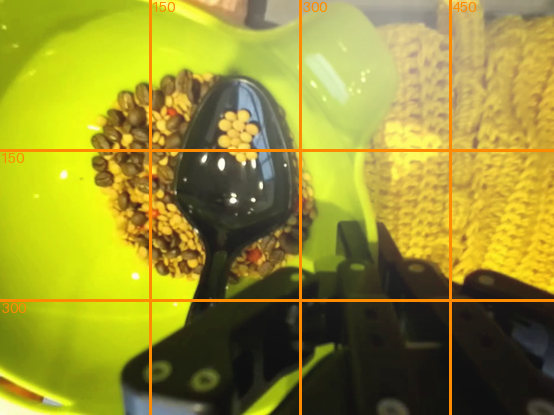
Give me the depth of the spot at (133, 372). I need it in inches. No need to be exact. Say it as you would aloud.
three inches
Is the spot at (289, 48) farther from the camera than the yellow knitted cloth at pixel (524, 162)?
no
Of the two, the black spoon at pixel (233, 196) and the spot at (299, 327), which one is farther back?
the black spoon at pixel (233, 196)
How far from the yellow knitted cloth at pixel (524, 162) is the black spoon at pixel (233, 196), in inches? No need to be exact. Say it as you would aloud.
six inches
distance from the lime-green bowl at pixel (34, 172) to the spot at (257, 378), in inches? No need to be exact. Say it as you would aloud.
seven inches
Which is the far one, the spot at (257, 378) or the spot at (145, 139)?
the spot at (145, 139)
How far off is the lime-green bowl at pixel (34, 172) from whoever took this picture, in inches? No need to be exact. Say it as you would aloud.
eight inches
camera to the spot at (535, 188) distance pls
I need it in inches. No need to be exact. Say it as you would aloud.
nine inches
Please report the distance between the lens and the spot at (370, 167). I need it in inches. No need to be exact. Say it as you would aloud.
nine inches
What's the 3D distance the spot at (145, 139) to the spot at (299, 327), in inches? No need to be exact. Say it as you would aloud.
five inches
